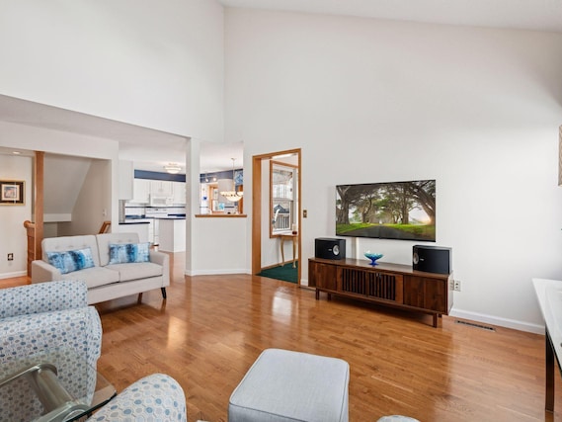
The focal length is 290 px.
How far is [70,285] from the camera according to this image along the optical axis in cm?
229

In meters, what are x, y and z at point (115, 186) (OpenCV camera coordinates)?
(-3.08, -0.46, 5.47)

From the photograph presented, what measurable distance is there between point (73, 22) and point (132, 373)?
3954 millimetres

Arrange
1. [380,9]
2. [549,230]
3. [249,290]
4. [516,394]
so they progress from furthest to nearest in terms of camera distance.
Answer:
[249,290] → [380,9] → [549,230] → [516,394]

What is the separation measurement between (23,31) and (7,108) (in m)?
0.94

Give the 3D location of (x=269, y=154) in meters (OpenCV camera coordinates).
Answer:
(-0.19, -0.93, 4.82)

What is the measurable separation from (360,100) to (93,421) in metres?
3.93

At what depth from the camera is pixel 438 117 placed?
321cm

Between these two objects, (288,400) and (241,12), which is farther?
(241,12)

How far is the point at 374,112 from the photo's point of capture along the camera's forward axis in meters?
3.66

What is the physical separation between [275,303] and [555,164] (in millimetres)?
3148

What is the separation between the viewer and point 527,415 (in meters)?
1.66

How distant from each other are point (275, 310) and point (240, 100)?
12.1 feet

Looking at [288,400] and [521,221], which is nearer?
[288,400]

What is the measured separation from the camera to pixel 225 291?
162 inches

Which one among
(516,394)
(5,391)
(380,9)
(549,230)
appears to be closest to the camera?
(5,391)

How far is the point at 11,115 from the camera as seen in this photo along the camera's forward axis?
384 cm

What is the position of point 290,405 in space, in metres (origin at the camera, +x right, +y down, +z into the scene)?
(0.04, 0.77, 1.16)

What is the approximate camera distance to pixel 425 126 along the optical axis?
10.8 ft

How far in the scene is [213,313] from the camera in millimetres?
3244

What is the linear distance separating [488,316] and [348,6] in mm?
3826

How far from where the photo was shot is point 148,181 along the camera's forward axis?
9364mm

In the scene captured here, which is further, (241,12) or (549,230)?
(241,12)
